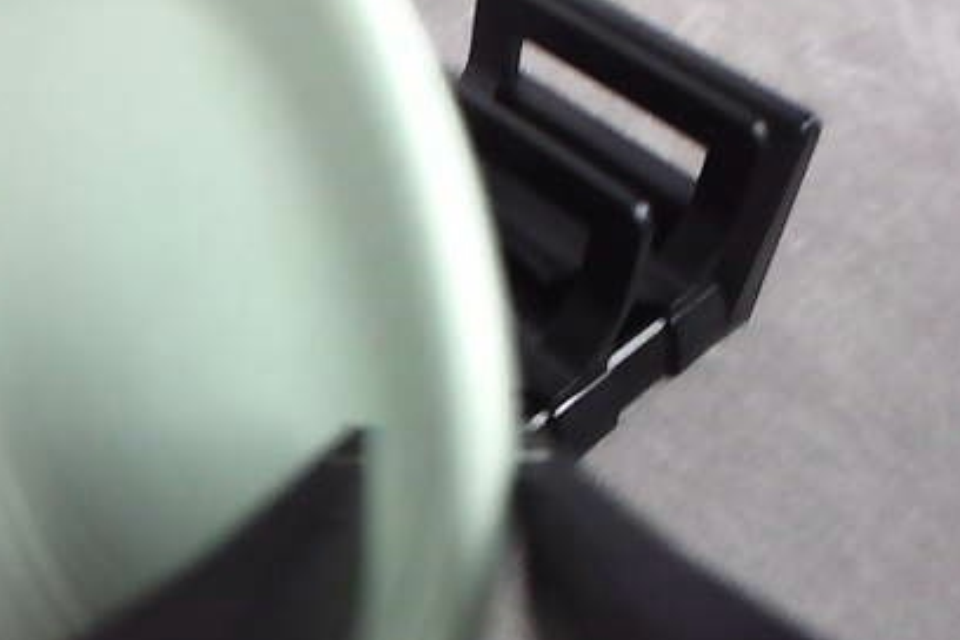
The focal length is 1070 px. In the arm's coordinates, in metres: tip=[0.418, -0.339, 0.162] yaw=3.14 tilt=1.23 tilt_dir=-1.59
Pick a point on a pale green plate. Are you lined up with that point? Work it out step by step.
Pale green plate: at (154, 236)
Going straight down, the gripper lands at: (441, 459)
Gap right in the image ≈ -0.043 m
Gap up in the image ≈ 0.041 m
Image right, in the arm's axes = (cos(yaw), sin(yaw)) = (cos(3.14), sin(3.14)) = (-1.000, 0.002)
Image up, in the arm's axes = (-sin(yaw), cos(yaw)) = (-0.002, -1.000)
Move = gap right × image right + gap up × image up = -0.043 × (-1.000, 0.002) + 0.041 × (-0.002, -1.000) = (0.043, -0.041) m
Goal = tip + move = (0.418, -0.339) + (0.043, -0.041) = (0.461, -0.380) m
Length of the move = √(0.043² + (-0.041)²) = 0.059 m
Lined up (within 0.02 m)? 0.059 ≥ 0.02, so no
